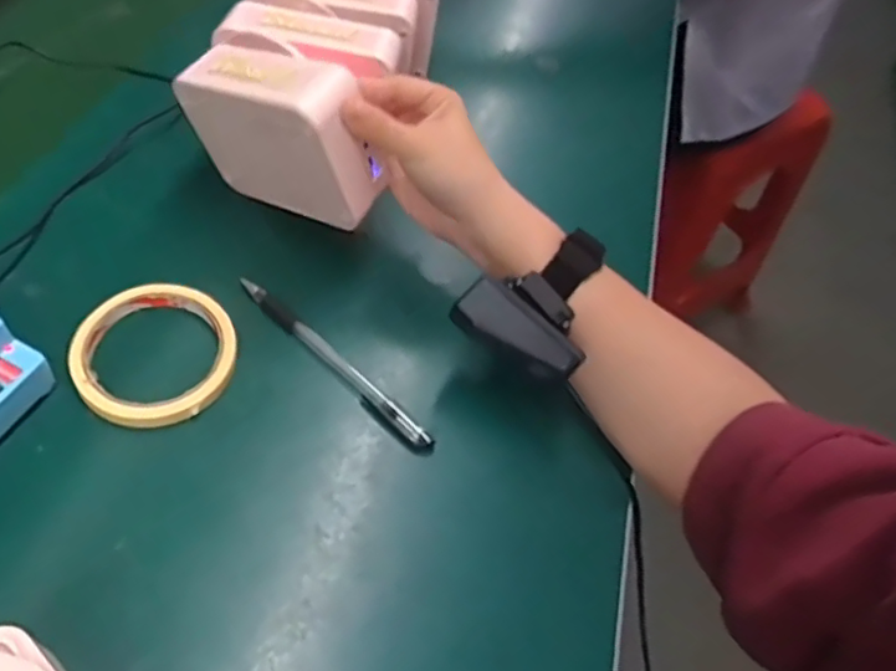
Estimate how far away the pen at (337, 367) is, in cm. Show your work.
Edges: (241, 277), (430, 450)
Actual span parallel to the image plane ≈ 15.3 cm
Span in the image = √((430 − 241)² + (450 − 277)²) = 256 px
Focal length ≈ 700 px
Depth = focal length × actual span / span in the image = 700 × 15.3 / 256 = 41.8 cm
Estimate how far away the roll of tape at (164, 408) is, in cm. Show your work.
Edges: (67, 353), (238, 353)
Actual span parallel to the image plane ≈ 9.9 cm
Span in the image = 238 − 67 = 171 px
Depth = focal length × actual span / span in the image = 700 × 9.9 / 171 = 40.5 cm
